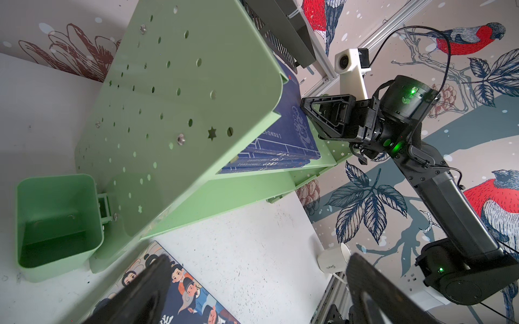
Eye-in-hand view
The gripper is, relative to the larger cartoon book at x=190, y=292 in this image, on the right.
The sideways direction that takes the gripper toward the small green cup at x=56, y=221 is left.
Vertical direction in the photo, the larger cartoon book at x=190, y=292 to the small green cup at x=56, y=221: up.
